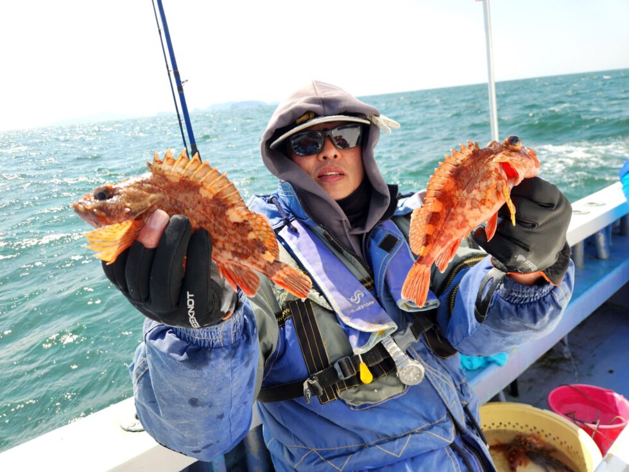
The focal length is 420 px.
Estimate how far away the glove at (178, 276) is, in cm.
42.8
